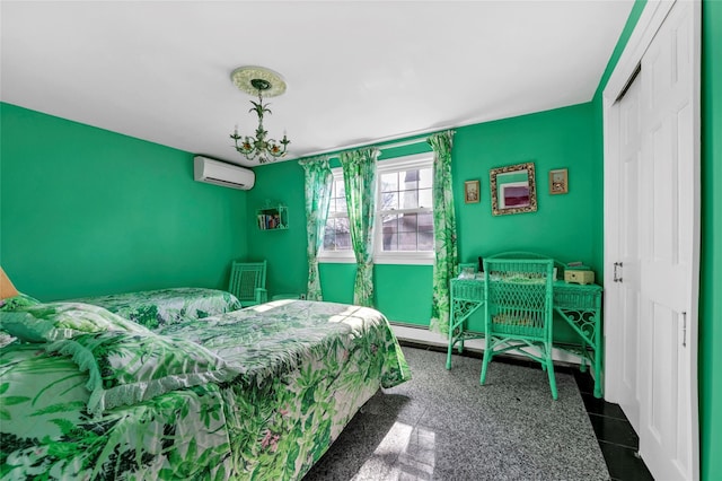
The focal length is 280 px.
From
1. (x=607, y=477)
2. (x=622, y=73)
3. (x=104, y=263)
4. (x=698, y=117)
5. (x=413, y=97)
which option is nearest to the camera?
(x=698, y=117)

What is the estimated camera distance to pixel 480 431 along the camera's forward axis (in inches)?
67.9

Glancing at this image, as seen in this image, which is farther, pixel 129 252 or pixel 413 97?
pixel 129 252

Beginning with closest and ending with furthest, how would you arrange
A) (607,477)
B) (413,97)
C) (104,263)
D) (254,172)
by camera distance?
1. (607,477)
2. (413,97)
3. (104,263)
4. (254,172)

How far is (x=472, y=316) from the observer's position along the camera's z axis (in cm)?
304

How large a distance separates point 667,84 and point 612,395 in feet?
6.58

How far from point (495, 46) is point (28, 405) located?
2624 mm

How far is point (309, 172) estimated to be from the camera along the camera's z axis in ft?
13.0

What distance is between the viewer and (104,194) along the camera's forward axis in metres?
3.02

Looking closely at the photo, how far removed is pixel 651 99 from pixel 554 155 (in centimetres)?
138

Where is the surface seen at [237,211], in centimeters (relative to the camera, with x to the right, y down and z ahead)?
(-198, -46, 449)

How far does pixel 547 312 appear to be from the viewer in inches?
82.7

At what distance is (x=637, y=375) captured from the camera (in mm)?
1583

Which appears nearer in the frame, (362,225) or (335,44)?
(335,44)

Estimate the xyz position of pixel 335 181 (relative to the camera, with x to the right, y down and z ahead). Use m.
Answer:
(-0.36, -0.85, 4.02)

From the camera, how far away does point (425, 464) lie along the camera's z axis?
1.48m

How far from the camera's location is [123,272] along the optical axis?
10.4 feet

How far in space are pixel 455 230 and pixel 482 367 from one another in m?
1.37

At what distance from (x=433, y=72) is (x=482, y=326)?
247cm

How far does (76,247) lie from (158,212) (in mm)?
849

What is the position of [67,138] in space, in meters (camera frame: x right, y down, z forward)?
(-2.92, -1.01, 2.78)

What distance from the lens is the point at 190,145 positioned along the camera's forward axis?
3584 millimetres

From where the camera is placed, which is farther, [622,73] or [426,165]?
[426,165]
